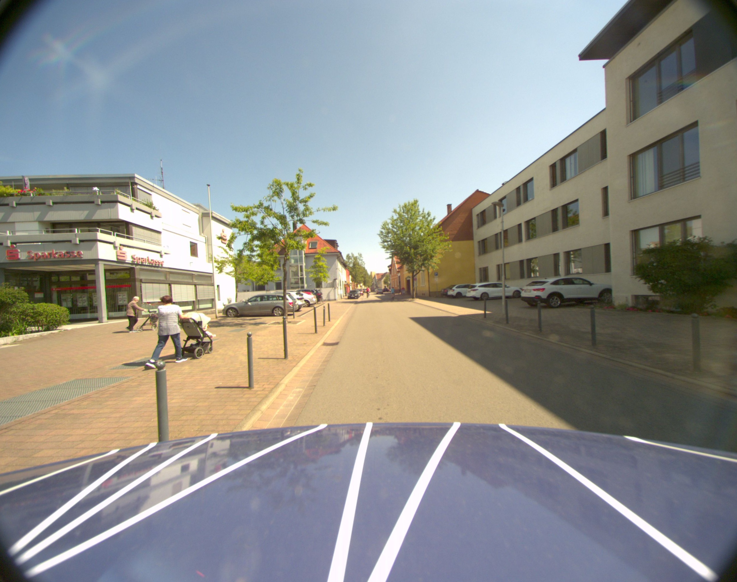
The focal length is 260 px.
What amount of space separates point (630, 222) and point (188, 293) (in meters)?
28.1

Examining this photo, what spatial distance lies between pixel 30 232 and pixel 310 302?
17.7 meters

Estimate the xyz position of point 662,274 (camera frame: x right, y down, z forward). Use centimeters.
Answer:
(966, -65, 853)

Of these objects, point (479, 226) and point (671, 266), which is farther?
point (479, 226)

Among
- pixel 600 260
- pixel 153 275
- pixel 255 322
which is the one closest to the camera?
pixel 255 322

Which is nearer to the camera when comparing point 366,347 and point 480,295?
point 366,347

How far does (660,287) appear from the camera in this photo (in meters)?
8.94

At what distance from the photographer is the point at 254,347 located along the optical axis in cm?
803

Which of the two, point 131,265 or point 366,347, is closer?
point 366,347

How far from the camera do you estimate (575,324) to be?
9.21 meters

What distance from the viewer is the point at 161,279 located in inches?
727

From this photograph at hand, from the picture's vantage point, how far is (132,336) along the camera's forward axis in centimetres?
1053

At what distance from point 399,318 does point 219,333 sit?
8235 mm

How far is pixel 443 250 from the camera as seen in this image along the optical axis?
3286cm

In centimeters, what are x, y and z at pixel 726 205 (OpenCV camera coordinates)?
(1132, -280, 822)

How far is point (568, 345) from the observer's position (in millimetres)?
6526

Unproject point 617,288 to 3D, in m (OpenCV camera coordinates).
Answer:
(11.41, -0.25, 11.94)

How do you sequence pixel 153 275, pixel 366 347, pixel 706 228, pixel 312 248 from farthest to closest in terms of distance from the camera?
pixel 312 248, pixel 153 275, pixel 706 228, pixel 366 347

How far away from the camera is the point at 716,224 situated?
8.46 m

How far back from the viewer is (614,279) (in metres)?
12.1

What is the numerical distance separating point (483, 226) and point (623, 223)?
63.7 feet

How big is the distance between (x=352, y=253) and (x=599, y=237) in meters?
34.2

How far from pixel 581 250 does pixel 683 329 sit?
11524mm
